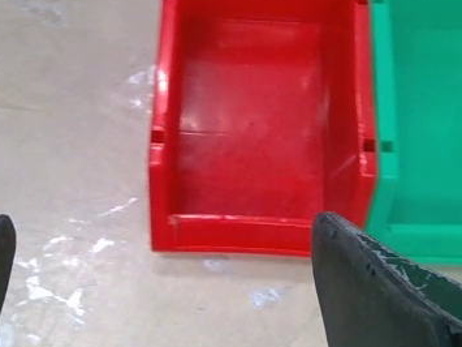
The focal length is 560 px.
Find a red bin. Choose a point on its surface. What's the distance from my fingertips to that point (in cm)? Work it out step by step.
Where the fingertips would meet: pixel (159, 226), depth ≈ 14.8 cm
Red bin: pixel (260, 127), depth ≈ 38.2 cm
Forward = object depth - fingertip depth = 38.2 - 14.8 = 23.4 cm
Right of the fingertips ≈ 5.7 cm
Down from the fingertips ≈ -2.8 cm
Straight-line distance = √(forward² + right² + down²) = √(23.4² + 5.7² + (-2.8)²) = 24.2 cm
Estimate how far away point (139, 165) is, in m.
0.375
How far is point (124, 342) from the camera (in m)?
0.342
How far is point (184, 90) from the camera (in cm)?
39.0
